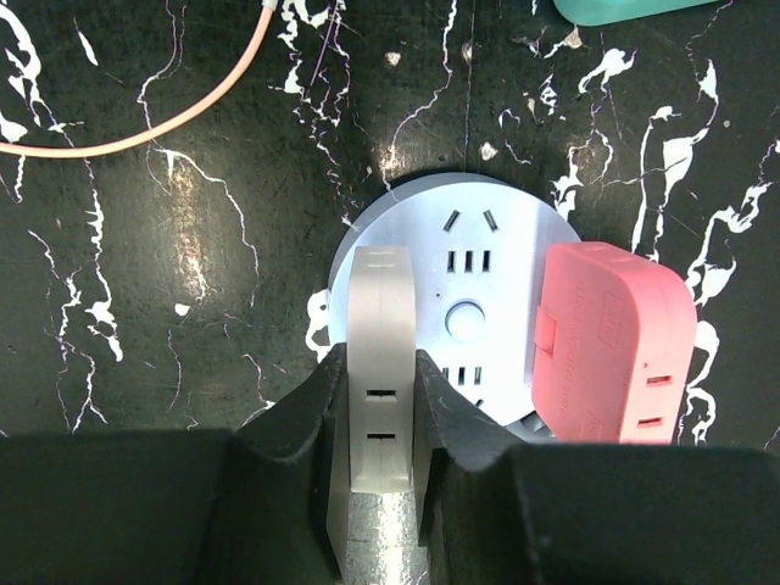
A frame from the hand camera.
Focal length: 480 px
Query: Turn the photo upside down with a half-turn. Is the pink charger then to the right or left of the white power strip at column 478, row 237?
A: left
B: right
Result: A
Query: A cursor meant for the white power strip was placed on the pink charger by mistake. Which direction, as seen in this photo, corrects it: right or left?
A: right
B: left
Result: B
